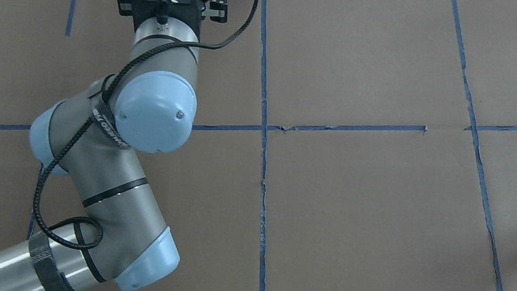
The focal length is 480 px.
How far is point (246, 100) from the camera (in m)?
0.92
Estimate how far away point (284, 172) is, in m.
0.86
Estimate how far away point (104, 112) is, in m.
0.50
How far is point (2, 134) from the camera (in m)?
0.89
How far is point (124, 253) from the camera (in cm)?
51.2
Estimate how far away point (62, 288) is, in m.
0.50
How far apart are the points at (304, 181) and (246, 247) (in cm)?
15.8
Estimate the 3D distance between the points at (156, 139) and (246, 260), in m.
0.38
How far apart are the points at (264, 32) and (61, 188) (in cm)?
49.7
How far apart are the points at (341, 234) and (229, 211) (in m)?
0.20
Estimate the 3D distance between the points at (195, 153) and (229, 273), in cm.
23.3
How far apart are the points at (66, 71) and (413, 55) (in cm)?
69.2
